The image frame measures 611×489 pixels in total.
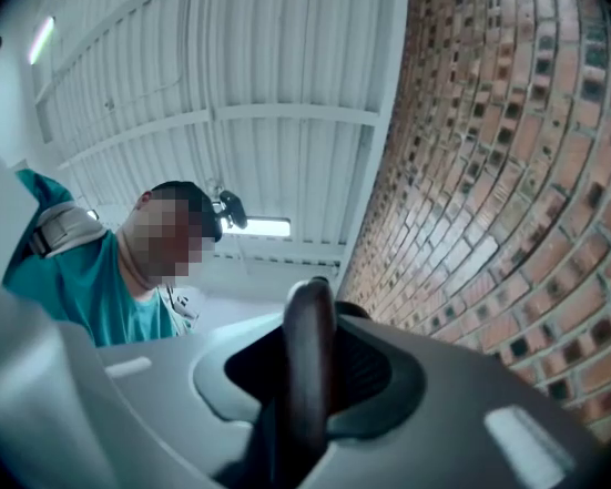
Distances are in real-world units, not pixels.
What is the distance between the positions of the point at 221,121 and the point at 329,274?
2319mm

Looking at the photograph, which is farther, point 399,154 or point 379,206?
point 379,206

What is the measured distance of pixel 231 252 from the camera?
98.72 inches

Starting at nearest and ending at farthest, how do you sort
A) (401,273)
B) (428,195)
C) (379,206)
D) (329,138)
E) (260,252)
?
(428,195), (401,273), (379,206), (329,138), (260,252)

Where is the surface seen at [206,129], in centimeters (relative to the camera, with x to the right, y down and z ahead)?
(-97.9, -111.5, 130.2)

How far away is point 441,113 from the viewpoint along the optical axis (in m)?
0.399

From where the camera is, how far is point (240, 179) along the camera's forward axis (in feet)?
5.500

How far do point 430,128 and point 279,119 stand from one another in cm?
123.1

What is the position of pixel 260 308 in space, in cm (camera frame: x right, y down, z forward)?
(-86.7, 122.9, 305.6)

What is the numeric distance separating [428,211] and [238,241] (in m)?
2.285

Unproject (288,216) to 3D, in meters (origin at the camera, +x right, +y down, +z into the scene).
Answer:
(-0.202, -0.335, 1.997)

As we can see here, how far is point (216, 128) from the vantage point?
129.8 cm

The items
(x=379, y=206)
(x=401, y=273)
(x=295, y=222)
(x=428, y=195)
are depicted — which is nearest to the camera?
(x=428, y=195)

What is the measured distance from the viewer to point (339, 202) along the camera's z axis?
71.06 inches

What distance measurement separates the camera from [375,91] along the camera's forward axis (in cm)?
100.3

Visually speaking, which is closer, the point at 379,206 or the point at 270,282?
the point at 379,206

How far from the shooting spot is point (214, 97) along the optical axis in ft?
3.564

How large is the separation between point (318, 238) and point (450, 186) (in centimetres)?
182.6

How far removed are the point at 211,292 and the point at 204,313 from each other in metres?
0.395

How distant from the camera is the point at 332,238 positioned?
220.4cm

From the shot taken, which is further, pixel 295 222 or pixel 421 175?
pixel 295 222

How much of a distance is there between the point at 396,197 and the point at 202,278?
289.3cm

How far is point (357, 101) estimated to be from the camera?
1.082 metres
